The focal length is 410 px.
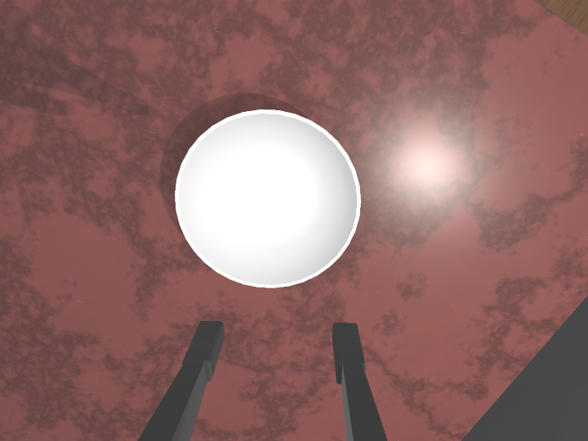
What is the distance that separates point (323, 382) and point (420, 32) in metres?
0.354

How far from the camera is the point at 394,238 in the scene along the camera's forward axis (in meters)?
0.390

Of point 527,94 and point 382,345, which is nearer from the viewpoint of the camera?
point 527,94

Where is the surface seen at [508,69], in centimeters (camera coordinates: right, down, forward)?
(17.7, -12.5, 34.0)

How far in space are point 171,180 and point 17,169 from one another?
0.139 meters

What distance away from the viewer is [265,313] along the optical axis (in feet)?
1.371

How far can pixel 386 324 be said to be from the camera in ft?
1.382

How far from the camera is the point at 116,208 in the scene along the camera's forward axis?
383mm

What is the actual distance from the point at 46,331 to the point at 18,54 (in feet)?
0.882

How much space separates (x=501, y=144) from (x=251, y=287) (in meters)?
0.266

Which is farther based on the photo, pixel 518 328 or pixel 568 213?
pixel 518 328

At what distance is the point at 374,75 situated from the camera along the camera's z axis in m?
0.343

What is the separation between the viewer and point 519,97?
347mm

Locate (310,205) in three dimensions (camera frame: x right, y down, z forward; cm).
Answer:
(1.5, -1.4, 37.6)

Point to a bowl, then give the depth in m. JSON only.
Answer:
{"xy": [268, 198], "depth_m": 0.374}

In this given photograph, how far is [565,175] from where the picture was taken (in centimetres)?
36.9

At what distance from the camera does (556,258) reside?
395mm

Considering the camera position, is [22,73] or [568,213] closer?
[22,73]
